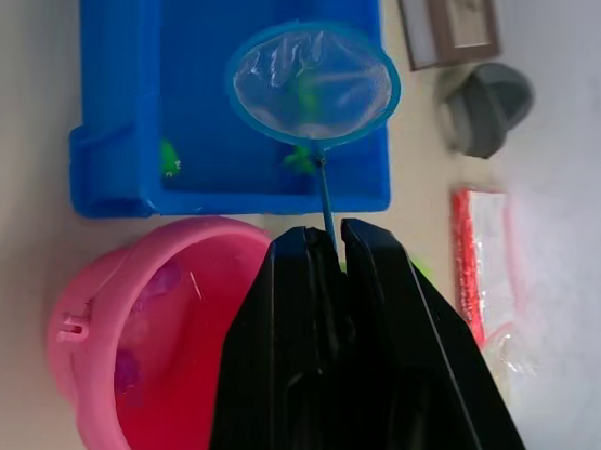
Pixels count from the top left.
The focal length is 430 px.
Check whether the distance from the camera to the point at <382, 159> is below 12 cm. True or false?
false

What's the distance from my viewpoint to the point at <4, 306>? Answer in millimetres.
about 189 mm

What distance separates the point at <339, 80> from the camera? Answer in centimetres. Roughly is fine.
about 18 cm

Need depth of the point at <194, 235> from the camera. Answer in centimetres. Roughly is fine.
about 17 cm

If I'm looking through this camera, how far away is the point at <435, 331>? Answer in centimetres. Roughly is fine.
about 6 cm

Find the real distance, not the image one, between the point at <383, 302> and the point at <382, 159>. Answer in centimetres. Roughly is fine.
about 24 cm

